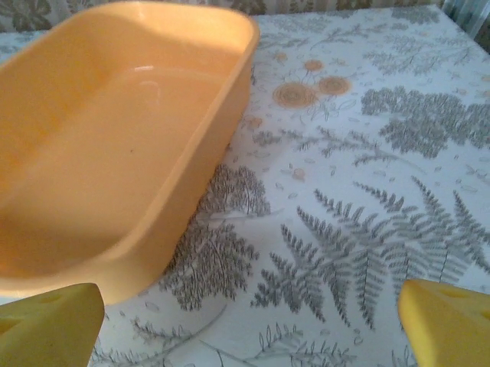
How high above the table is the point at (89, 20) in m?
Its height is 0.064 meters.
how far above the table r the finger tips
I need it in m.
I'd estimate 0.077 meters.
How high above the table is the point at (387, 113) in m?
Its height is 0.000 meters.
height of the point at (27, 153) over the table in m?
Its height is 0.020 meters.
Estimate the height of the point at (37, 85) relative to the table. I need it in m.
It's 0.052 meters up.
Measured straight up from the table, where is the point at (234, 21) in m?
Its height is 0.059 meters.
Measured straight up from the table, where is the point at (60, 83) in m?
It's 0.041 meters up.
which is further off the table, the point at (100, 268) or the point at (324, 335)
It's the point at (100, 268).
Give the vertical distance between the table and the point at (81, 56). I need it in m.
Its height is 0.044 meters.
